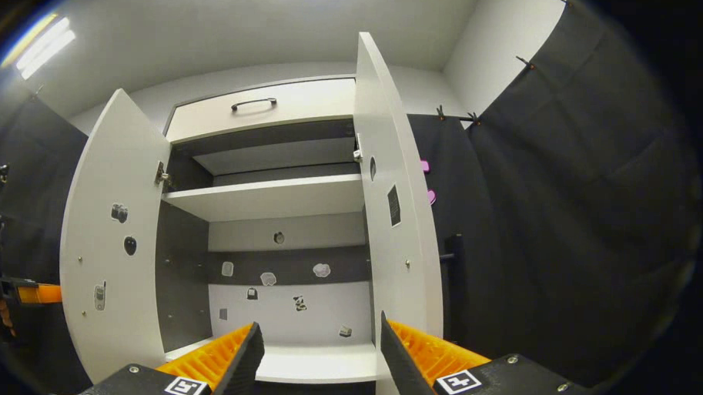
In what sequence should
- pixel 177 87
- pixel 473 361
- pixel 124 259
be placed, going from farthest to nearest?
pixel 177 87 > pixel 124 259 > pixel 473 361

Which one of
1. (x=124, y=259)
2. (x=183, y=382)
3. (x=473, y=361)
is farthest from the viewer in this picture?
(x=124, y=259)

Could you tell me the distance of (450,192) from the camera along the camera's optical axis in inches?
39.60

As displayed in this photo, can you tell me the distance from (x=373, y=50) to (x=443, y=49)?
2.107 metres

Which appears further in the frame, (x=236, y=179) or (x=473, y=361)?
(x=236, y=179)

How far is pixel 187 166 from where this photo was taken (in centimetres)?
58.7

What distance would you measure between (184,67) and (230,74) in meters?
0.516

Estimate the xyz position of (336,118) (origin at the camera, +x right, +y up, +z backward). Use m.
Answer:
(-0.030, 0.200, -0.530)

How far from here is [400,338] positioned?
12.0 cm

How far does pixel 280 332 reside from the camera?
0.632 metres

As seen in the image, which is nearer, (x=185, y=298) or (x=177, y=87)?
(x=185, y=298)

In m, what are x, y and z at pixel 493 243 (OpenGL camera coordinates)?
(0.624, -0.211, -0.931)

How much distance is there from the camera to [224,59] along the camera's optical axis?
1.686 m

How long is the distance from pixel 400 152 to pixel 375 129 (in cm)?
11.2

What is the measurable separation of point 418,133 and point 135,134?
3.599 feet

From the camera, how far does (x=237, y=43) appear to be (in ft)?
5.057

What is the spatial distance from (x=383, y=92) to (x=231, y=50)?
2162mm

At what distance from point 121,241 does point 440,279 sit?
0.513m

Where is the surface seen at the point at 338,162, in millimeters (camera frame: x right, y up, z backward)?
(-39, 126, -772)

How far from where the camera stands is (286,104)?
21.00 inches

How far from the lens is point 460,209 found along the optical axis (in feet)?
3.219

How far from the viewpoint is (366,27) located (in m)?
1.547

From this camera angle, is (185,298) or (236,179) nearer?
(185,298)
